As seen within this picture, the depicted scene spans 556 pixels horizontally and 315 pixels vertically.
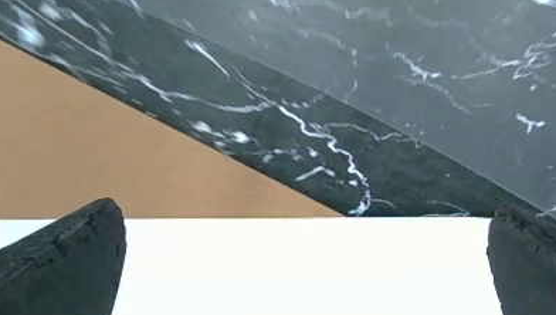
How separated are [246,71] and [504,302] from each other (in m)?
0.23

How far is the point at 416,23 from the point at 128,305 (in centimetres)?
23.9

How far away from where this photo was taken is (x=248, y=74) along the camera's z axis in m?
0.34

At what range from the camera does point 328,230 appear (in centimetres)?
35.9

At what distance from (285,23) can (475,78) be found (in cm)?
11.0

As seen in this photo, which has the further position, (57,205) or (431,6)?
(57,205)

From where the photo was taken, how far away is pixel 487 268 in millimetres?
355

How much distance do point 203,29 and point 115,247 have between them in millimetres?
215

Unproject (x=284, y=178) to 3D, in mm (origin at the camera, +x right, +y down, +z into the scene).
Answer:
(4, 12, 358)

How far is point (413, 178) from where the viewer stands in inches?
13.80

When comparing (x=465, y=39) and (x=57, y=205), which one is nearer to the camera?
(x=465, y=39)

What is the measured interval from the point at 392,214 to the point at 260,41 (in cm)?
12.5

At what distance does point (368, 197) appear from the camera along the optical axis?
35.6 cm

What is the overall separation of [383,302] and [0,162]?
9.46 inches

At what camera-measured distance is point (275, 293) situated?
14.63 inches

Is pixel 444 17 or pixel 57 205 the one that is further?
pixel 57 205

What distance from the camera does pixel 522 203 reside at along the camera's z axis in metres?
0.35

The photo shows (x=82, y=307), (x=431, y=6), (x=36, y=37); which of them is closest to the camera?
(x=82, y=307)

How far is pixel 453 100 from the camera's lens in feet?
1.11

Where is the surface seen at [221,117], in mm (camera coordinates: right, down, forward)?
(-31, -23, 352)

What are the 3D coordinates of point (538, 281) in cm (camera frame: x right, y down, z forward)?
(5.0, 2.4, 11.4)

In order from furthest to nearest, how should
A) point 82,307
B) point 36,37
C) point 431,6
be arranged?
point 36,37, point 431,6, point 82,307

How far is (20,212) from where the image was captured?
0.37 m
